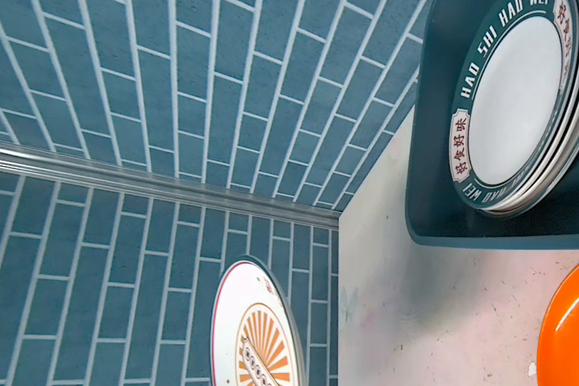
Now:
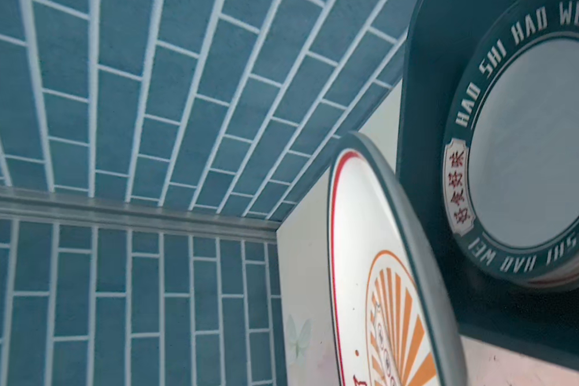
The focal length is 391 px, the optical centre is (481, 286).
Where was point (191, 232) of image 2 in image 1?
[273, 215]
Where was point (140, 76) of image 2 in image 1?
[241, 80]
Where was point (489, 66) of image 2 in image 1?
[485, 47]
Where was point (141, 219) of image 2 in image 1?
[237, 202]
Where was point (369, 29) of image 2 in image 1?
[408, 36]
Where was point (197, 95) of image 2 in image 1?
[281, 95]
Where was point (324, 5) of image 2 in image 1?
[372, 17]
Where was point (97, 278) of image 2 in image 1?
[201, 246]
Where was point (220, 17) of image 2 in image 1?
[297, 31]
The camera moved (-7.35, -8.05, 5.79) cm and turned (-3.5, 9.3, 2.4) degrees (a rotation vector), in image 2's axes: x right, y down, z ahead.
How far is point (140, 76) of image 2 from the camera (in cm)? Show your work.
Match in image 1: (241, 80)
Lens distortion: small, but non-square pixels can throw off triangulation
Estimated depth ≈ 42.1 cm
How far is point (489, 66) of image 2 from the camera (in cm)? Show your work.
Match in image 1: (485, 47)
Lens distortion: small, but non-square pixels can throw off triangulation
Estimated depth ≈ 30.7 cm
